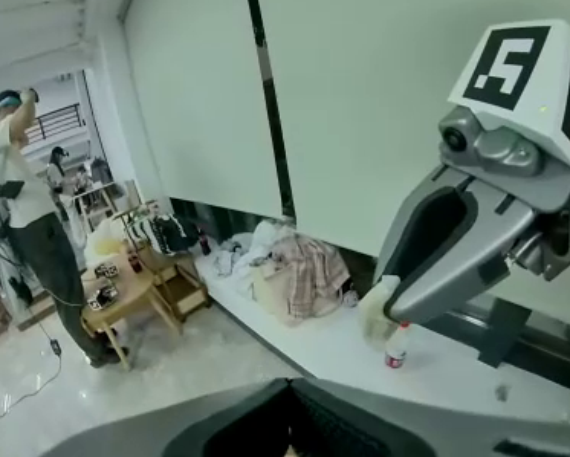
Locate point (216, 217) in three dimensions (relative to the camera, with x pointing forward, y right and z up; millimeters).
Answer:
(1653, -499, 85)

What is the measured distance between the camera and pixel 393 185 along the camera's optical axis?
0.644 metres

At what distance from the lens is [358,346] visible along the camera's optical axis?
0.766m

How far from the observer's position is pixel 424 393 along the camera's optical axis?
0.556 metres

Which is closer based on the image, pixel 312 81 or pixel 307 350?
pixel 312 81

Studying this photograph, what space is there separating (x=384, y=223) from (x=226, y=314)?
1319 mm

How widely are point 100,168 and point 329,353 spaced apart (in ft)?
22.736

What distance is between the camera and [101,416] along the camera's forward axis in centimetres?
84.5

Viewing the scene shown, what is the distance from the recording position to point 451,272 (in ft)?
0.359

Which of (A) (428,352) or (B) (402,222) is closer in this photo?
(B) (402,222)

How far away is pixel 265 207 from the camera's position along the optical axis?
106.1cm

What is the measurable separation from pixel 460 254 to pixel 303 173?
0.795 meters

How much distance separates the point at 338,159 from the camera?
2.442 feet

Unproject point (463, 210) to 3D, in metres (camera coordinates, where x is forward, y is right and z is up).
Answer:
(0.139, 0.124, 0.017)

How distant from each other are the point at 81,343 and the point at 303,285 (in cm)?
149.1

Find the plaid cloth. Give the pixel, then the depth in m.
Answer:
[304,277], 0.831 m

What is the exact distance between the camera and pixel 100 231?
2.532 m

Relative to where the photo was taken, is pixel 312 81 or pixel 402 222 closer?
pixel 402 222
